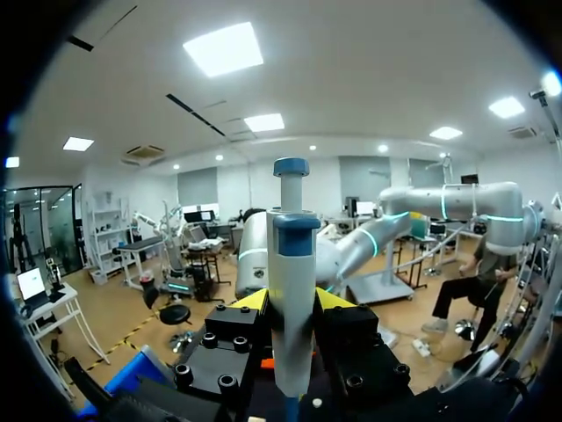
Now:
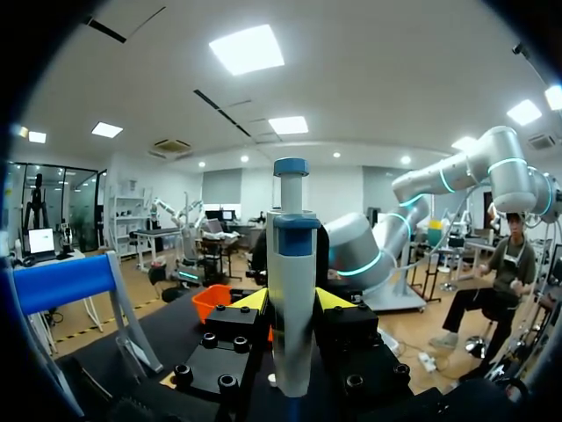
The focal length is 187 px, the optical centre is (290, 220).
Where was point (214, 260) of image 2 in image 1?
[202, 267]
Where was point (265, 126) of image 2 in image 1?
[240, 125]
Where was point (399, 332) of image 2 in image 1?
[392, 321]
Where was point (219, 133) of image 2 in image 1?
[193, 135]
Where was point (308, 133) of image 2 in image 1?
[284, 129]
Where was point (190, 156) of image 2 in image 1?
[163, 160]
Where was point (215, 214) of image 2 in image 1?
[194, 216]
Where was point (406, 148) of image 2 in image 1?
[385, 138]
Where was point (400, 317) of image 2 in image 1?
[391, 306]
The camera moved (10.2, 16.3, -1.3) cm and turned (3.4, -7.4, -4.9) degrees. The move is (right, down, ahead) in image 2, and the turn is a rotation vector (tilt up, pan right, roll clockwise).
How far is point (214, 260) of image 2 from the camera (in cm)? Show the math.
Match in image 1: (202, 267)
Lens distortion: too large to triangulate
Depth: about 265.4 cm
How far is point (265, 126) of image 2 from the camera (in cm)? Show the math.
Match in image 1: (240, 125)
Lens distortion: too large to triangulate
Depth: about 299.7 cm
